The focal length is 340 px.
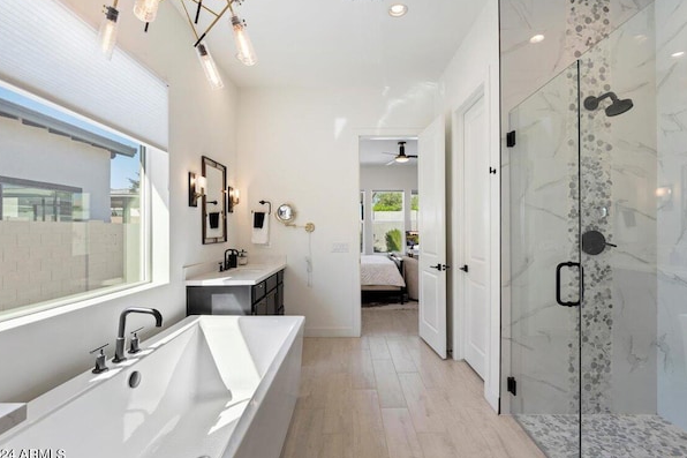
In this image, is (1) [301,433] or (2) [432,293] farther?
(2) [432,293]

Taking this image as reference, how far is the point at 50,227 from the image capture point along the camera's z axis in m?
1.66

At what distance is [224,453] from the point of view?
1.01m

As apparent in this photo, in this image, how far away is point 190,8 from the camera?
8.74ft

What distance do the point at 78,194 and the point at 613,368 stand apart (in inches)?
133

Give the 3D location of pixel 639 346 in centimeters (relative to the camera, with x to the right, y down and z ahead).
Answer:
(192, 76, 216)

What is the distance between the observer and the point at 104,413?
1.50m

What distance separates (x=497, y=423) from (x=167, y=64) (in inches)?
134

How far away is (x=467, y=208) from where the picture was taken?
321cm

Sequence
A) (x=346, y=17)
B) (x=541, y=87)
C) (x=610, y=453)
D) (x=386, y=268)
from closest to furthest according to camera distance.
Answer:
(x=610, y=453) → (x=541, y=87) → (x=346, y=17) → (x=386, y=268)

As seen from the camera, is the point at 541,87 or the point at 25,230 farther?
the point at 541,87

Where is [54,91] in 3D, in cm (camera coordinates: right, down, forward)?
(-132, -63, 159)

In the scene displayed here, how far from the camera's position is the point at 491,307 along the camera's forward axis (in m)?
2.51

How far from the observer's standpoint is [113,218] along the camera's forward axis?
2126 mm

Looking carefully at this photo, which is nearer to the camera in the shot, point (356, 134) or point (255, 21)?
point (255, 21)

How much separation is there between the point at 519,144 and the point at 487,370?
66.3 inches

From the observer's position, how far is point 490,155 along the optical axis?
2581 mm

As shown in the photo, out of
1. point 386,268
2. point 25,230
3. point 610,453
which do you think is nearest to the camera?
point 25,230

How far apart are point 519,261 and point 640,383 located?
41.7 inches

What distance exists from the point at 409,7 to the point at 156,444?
3.29 meters

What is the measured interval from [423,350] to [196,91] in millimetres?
3296

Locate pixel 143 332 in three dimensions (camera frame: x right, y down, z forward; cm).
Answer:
(-127, 66, 220)

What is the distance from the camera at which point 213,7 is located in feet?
8.70
